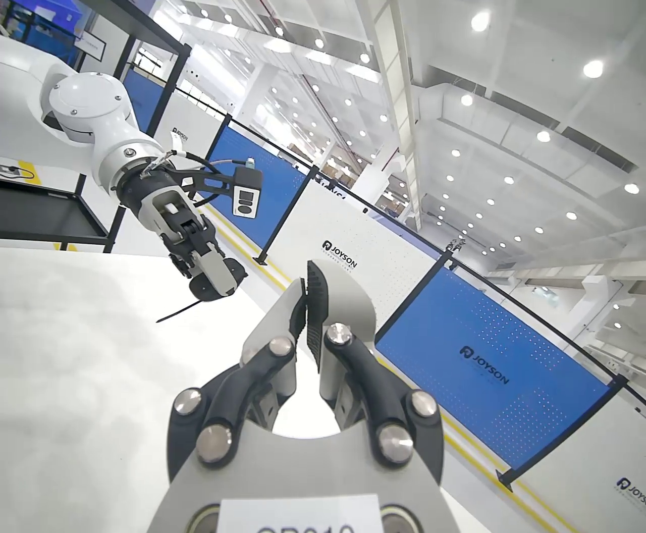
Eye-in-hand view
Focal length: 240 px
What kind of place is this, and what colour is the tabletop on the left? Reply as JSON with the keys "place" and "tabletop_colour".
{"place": "large indoor industrial hall", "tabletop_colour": "white"}
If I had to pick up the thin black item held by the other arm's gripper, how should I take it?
Support the thin black item before the other gripper opens, and pull it gently away without bending it.
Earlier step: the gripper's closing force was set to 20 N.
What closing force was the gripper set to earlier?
The gripper's closing force was set to 20 N.
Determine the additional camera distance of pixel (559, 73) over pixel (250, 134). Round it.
0.9 metres
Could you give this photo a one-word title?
Robotics
